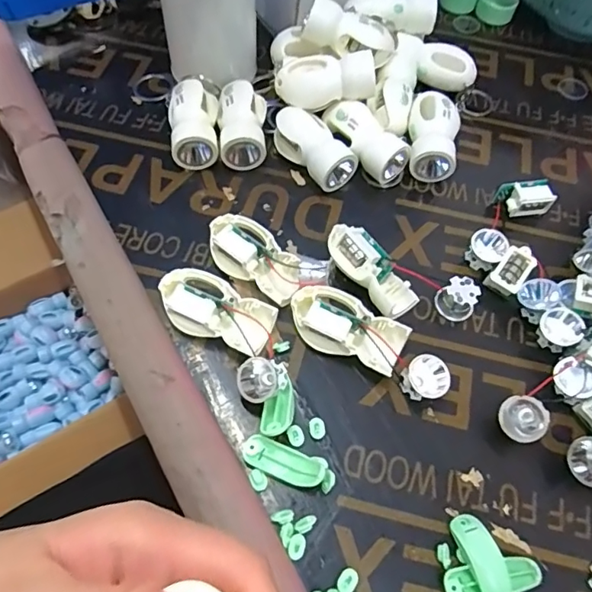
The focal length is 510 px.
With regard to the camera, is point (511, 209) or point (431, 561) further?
point (511, 209)

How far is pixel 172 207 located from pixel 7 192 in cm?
111.2

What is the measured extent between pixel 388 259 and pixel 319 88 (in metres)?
0.131

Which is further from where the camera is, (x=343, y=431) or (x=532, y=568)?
(x=343, y=431)

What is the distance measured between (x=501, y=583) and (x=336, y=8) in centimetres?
35.3

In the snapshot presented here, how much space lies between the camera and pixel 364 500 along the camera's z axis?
255 millimetres

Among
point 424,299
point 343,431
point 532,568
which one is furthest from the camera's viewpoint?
point 424,299

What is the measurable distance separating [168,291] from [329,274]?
0.092m

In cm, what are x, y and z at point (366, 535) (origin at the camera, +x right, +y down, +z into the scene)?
(3.4, 11.5, 24.7)

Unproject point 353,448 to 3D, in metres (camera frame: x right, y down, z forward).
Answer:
(0.030, 0.080, 0.268)

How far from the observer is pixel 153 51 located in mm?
408

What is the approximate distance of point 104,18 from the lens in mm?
425

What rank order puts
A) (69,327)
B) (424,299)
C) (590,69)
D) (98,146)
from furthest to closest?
(69,327) → (590,69) → (98,146) → (424,299)

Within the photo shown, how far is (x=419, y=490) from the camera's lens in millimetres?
258

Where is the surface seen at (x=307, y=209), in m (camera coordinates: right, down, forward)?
(0.008, -0.058, 0.341)

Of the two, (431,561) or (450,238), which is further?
(450,238)

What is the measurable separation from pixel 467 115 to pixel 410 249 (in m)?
0.136

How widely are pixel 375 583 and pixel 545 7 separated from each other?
1.506ft

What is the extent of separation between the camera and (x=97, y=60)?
15.72 inches

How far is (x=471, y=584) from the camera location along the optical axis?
234 mm

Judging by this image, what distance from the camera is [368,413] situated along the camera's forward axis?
0.277 m

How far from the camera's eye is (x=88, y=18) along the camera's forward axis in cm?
41.9

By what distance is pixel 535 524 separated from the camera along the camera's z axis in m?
0.254
